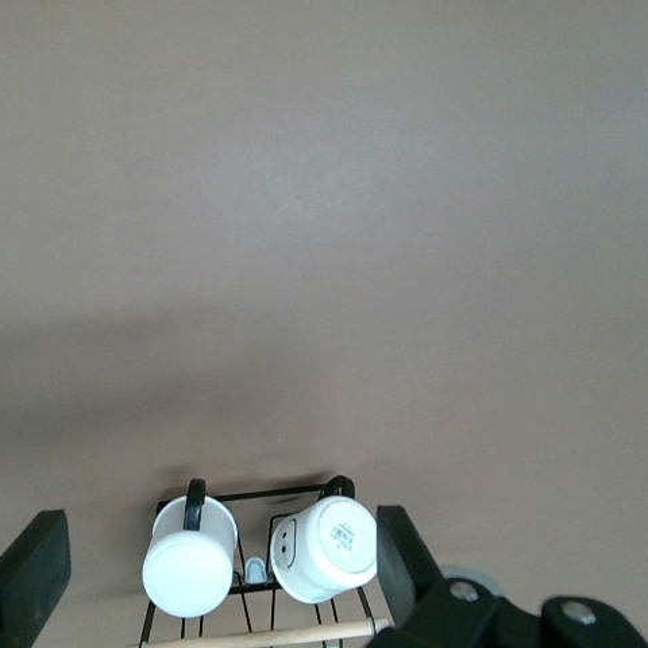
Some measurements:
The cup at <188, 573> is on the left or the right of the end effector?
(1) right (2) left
2
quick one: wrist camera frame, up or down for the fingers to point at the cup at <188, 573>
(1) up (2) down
2
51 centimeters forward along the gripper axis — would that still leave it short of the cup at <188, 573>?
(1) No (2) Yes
1
